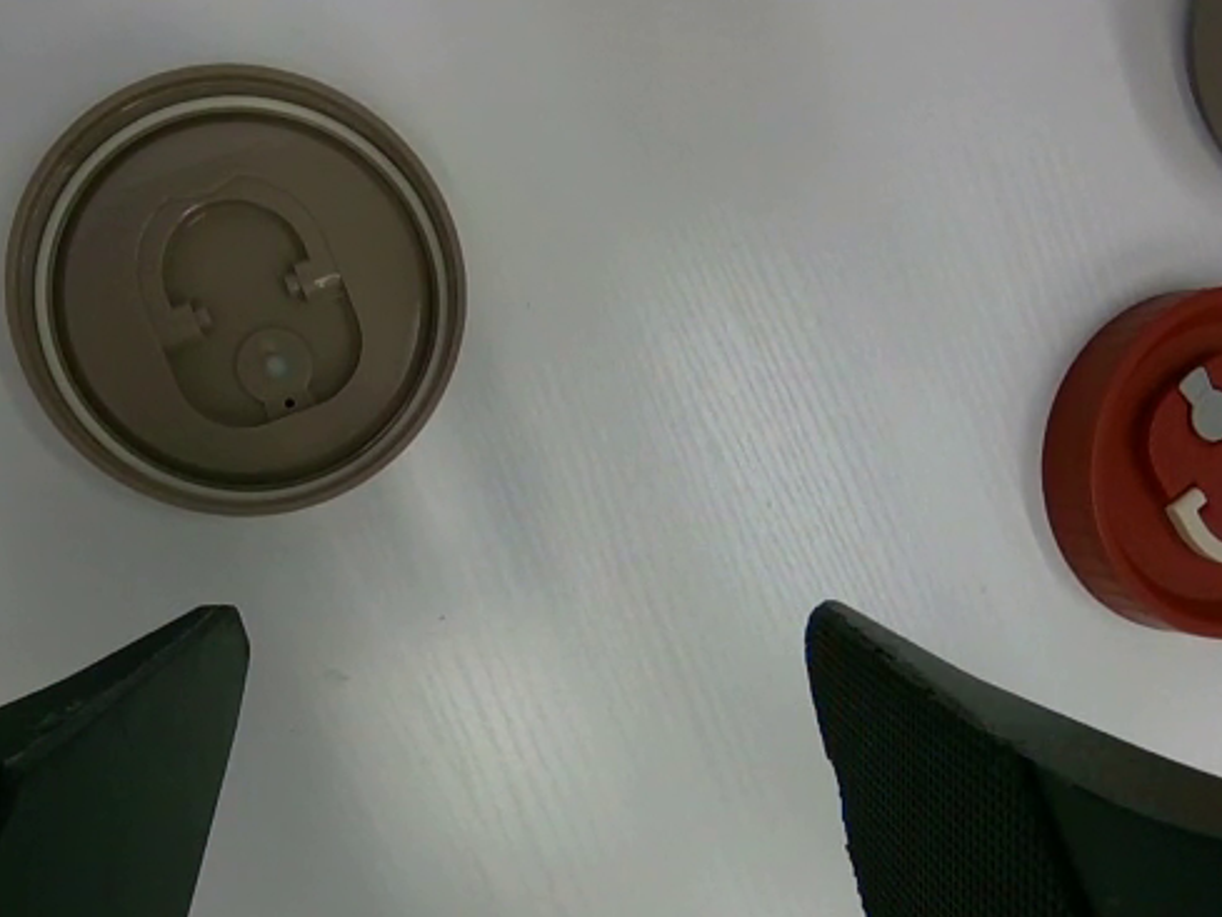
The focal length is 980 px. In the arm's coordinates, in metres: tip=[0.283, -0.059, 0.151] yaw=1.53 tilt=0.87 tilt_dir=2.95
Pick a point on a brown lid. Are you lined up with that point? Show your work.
Brown lid: at (238, 266)
Spot straight below the gripper: (441, 564)
Gap right in the image: about -0.054 m
Gap up in the image: about 0.081 m
Image right, in the arm's axes = (cos(yaw), sin(yaw)) = (cos(1.53), sin(1.53)) = (0.041, 0.999)
Image up, in the arm's axes = (-sin(yaw), cos(yaw)) = (-0.999, 0.041)
Move = gap right * image right + gap up * image up = -0.054 * (0.041, 0.999) + 0.081 * (-0.999, 0.041) = (-0.083, -0.051) m
Target = tip + move = (0.283, -0.059) + (-0.083, -0.051) = (0.200, -0.110) m
Length of the move = sqrt((-0.083)^2 + (-0.051)^2) = 0.097 m
Lined up (within 0.02 m)? 0.097 >= 0.02, so no
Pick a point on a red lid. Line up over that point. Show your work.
Red lid: at (1173, 426)
Spot straight below the gripper: (441, 564)
Gap right in the image: about 0.229 m
Gap up in the image: about 0.040 m
Image right, in the arm's axes = (cos(yaw), sin(yaw)) = (cos(1.53), sin(1.53)) = (0.041, 0.999)
Image up, in the arm's axes = (-sin(yaw), cos(yaw)) = (-0.999, 0.041)
Move = gap right * image right + gap up * image up = 0.229 * (0.041, 0.999) + 0.040 * (-0.999, 0.041) = (-0.031, 0.230) m
Target = tip + move = (0.283, -0.059) + (-0.031, 0.230) = (0.252, 0.171) m
Length of the move = sqrt((-0.031)^2 + 0.230^2) = 0.232 m
Lined up to begin with (within 0.02 m)? 0.232 >= 0.02, so no
